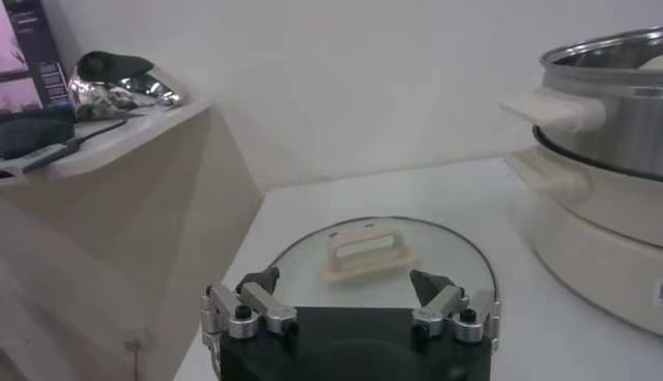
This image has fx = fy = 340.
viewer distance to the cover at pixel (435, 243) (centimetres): 45.5
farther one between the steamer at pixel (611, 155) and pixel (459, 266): pixel (459, 266)
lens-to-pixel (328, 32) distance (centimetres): 58.6
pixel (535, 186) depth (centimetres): 30.7
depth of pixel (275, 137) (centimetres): 67.3
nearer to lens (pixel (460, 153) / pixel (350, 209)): pixel (350, 209)
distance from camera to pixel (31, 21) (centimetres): 57.9
